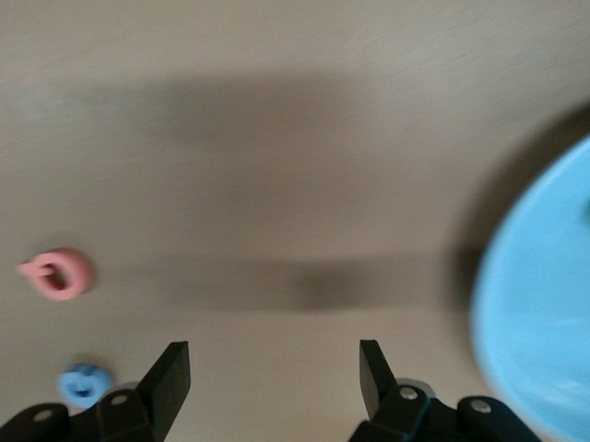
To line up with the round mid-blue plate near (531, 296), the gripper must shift right.
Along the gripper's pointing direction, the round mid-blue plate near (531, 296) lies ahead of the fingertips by 2.0 centimetres.
